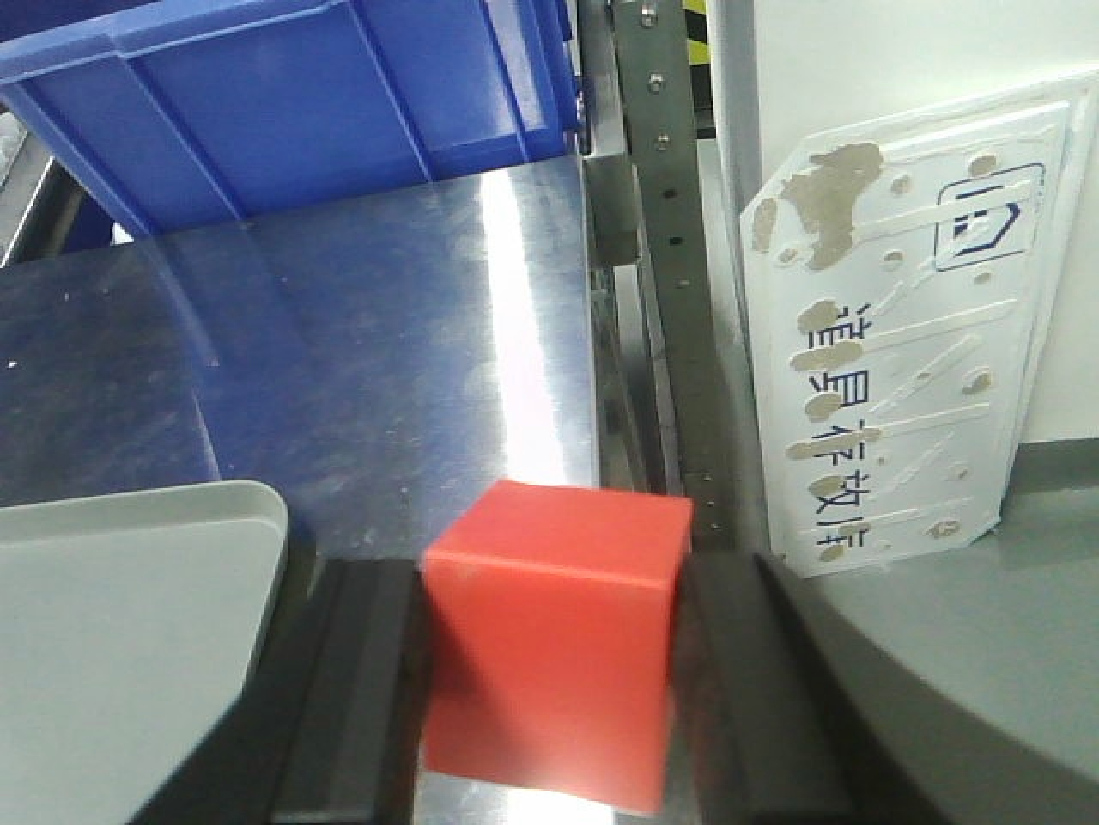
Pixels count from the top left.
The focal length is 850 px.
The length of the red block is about 4.3 cm.
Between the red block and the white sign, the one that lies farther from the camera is the white sign.
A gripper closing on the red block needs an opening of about 3.1 cm.
